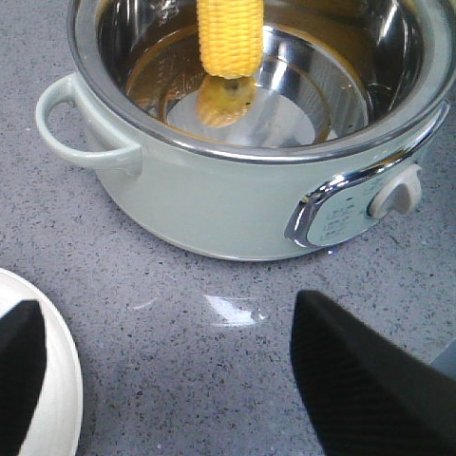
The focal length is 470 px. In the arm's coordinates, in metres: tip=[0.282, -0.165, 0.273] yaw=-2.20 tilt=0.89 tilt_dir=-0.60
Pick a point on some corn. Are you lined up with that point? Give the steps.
Corn: at (230, 24)
Where the gripper would land if lowered straight down: (170, 416)
Error right in the image ≈ 0.037 m
Error up in the image ≈ 0.202 m
Image right, in the arm's axes = (cos(yaw), sin(yaw)) = (cos(-2.20), sin(-2.20)) = (-0.589, -0.808)
Image up, in the arm's axes = (-sin(yaw), cos(yaw)) = (0.808, -0.589)
Move = error right · image right + error up · image up = 0.037 · (-0.589, -0.808) + 0.202 · (0.808, -0.589) = (0.141, -0.149) m
New position = tip + move = (0.282, -0.165) + (0.141, -0.149) = (0.423, -0.314) m
Distance to move = √(0.141² + (-0.149)²) = 0.205 m
Lined up (within 0.02 m)? 0.205 ≥ 0.02, so no
